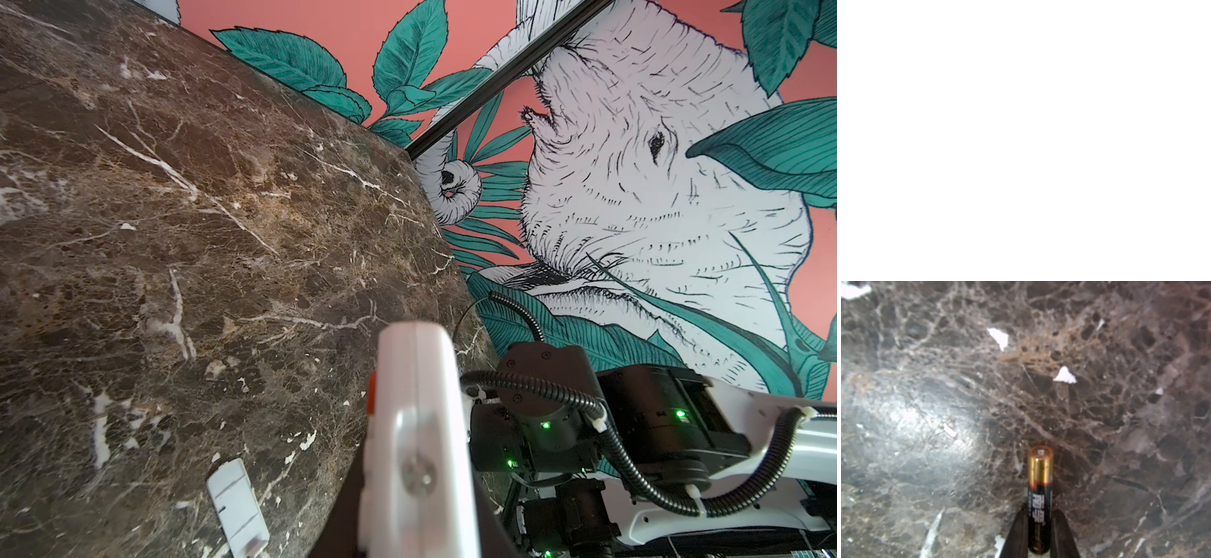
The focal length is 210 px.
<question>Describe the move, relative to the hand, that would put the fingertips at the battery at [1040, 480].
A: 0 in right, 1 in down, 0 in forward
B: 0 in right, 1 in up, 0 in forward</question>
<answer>B: 0 in right, 1 in up, 0 in forward</answer>
